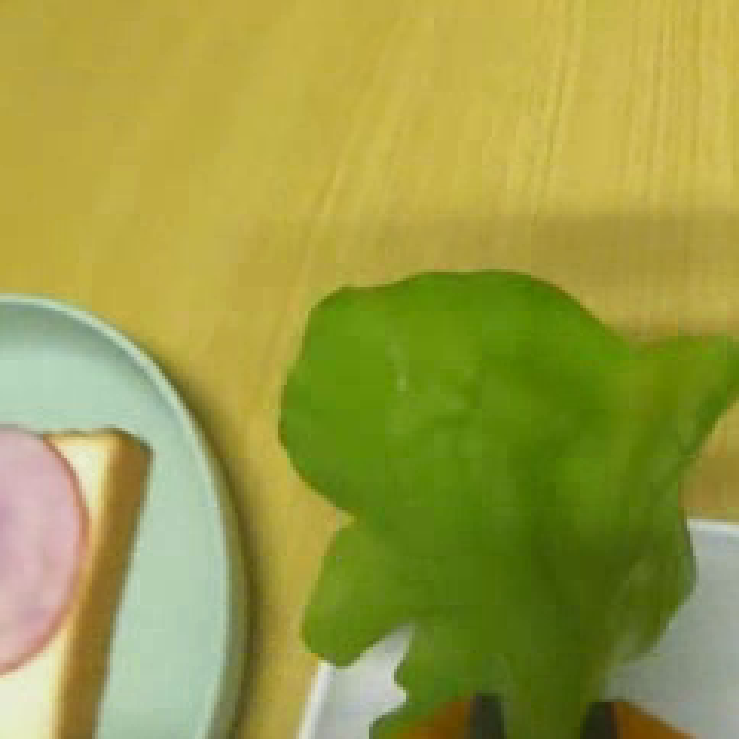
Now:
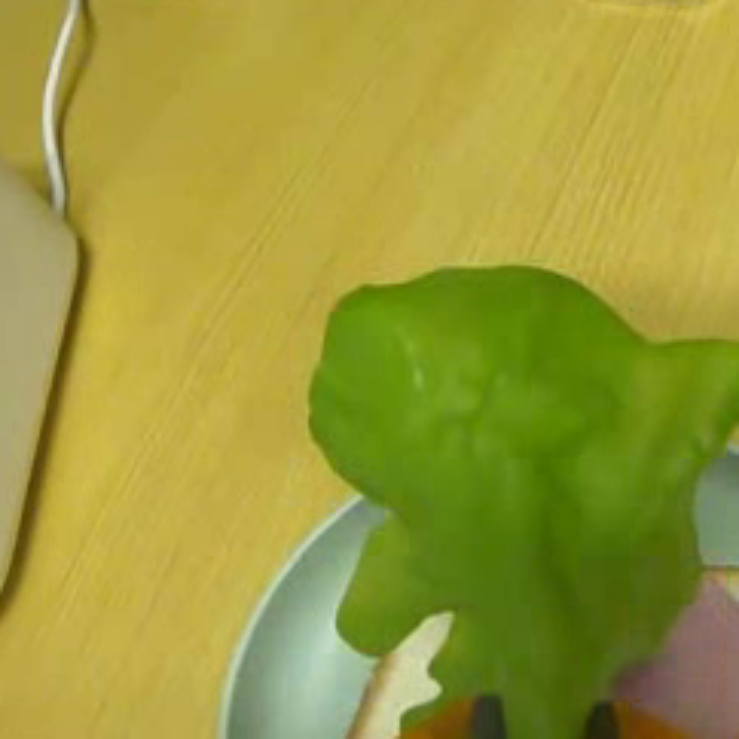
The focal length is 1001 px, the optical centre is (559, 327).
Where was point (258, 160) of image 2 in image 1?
out of view
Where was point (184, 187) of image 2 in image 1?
out of view
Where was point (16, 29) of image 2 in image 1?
out of view
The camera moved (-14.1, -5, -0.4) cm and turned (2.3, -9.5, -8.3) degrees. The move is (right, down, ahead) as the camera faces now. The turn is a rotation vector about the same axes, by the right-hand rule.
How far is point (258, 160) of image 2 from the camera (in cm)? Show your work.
In image 1: out of view, so can't triangulate
Depth ≈ 45.8 cm
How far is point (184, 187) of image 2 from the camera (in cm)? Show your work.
In image 1: out of view, so can't triangulate
Depth ≈ 45.8 cm
